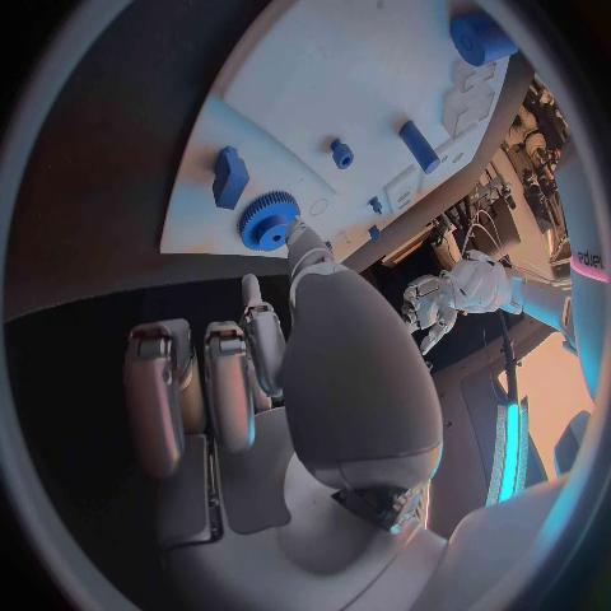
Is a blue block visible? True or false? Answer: true
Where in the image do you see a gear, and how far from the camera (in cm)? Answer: x=269, y=220, 14.1 centimeters
